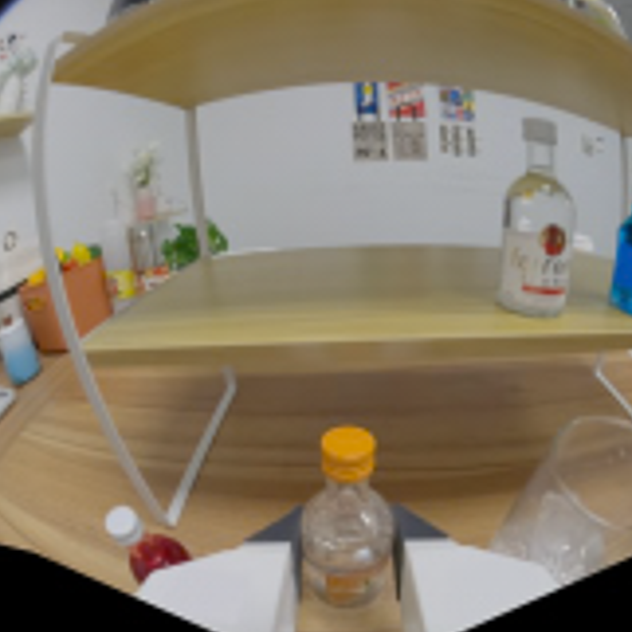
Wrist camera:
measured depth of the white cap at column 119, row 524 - 116 mm.
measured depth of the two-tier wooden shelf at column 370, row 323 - 148 mm.
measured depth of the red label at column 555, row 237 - 122 mm.
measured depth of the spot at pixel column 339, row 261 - 261 mm.
